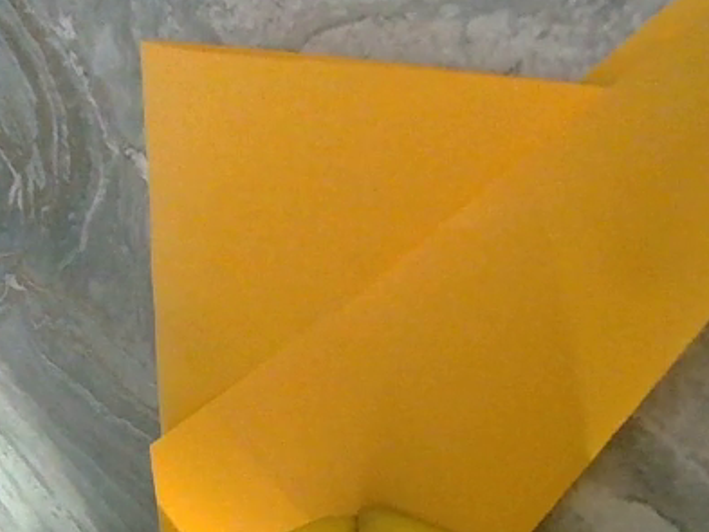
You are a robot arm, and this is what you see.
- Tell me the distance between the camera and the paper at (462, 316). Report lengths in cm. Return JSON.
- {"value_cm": 7.4}
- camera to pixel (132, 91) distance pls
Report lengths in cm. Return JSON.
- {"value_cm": 11.7}
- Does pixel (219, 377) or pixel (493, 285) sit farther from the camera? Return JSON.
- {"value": "pixel (219, 377)"}
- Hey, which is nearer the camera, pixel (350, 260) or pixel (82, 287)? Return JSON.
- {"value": "pixel (350, 260)"}
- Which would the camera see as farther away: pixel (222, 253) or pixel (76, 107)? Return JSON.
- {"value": "pixel (76, 107)"}
